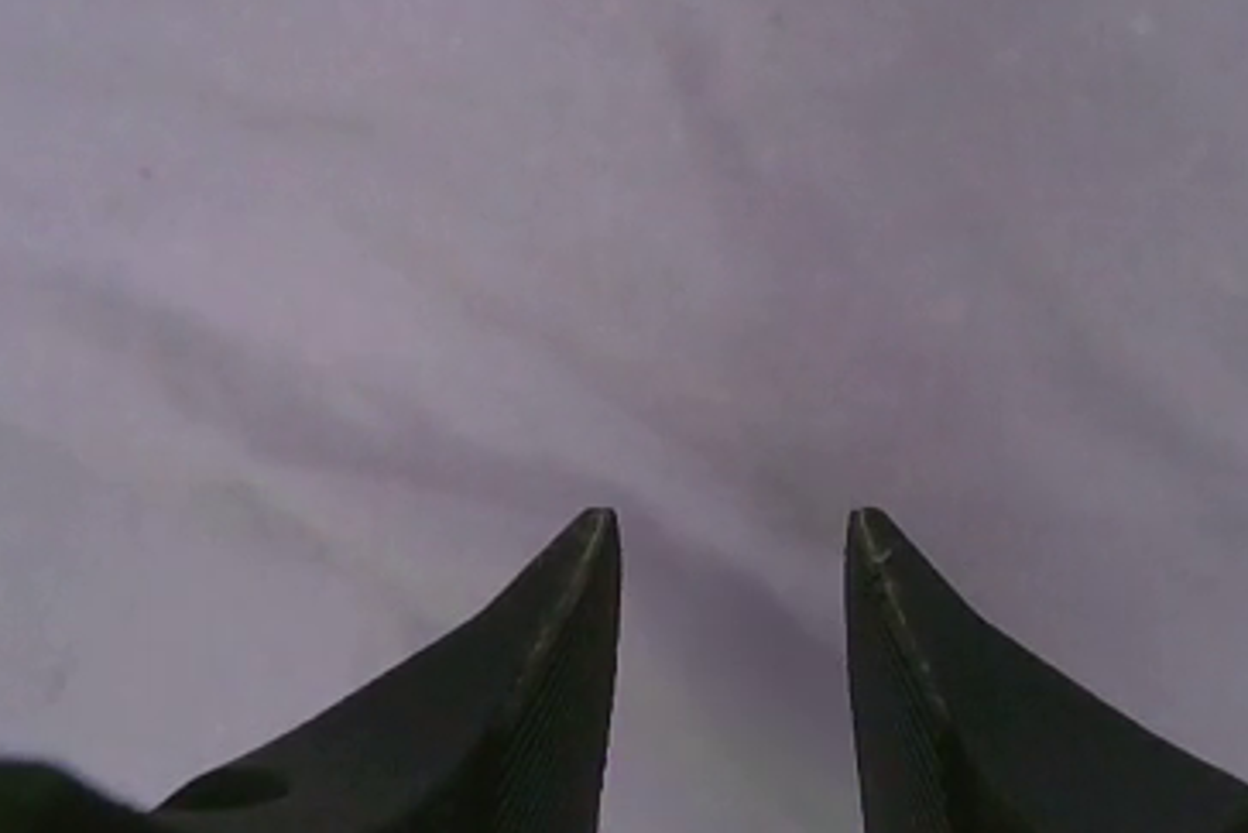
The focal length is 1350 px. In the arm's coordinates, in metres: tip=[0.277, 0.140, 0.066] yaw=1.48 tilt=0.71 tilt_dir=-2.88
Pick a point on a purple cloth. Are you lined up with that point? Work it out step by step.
Purple cloth: pixel (354, 56)
Where the gripper would land if it went straight down: (837, 419)
Offset right in the image ≈ -0.076 m
Offset up in the image ≈ 0.052 m
Image right, in the arm's axes = (cos(yaw), sin(yaw)) = (cos(1.48), sin(1.48)) = (0.091, 0.996)
Image up, in the arm's axes = (-sin(yaw), cos(yaw)) = (-0.996, 0.091)
Move = offset right * image right + offset up * image up = -0.076 * (0.091, 0.996) + 0.052 * (-0.996, 0.091) = (-0.059, -0.071) m
Target = tip + move = (0.277, 0.140) + (-0.059, -0.071) = (0.218, 0.069) m
Distance to move = sqrt((-0.059)^2 + (-0.071)^2) = 0.092 m
Lined up (within 0.02 m)? 0.092 >= 0.02, so no
